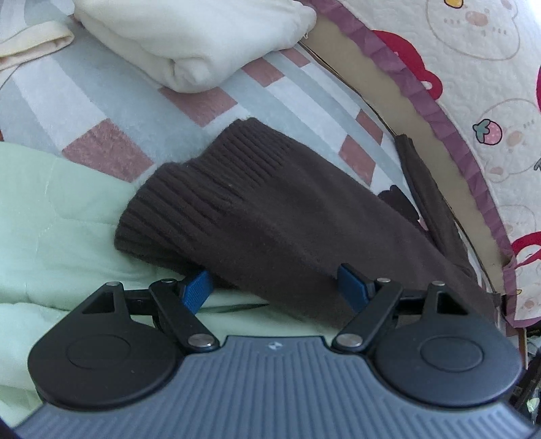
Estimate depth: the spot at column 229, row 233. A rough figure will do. I'd estimate 14 cm.
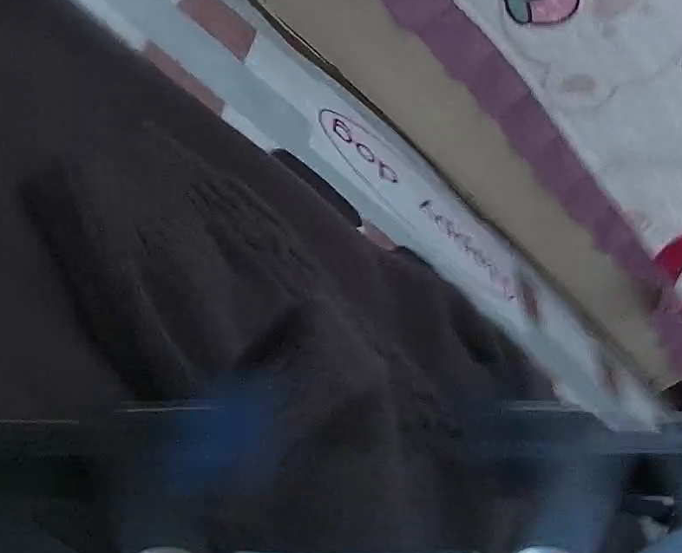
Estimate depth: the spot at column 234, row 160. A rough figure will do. I'd estimate 35 cm.
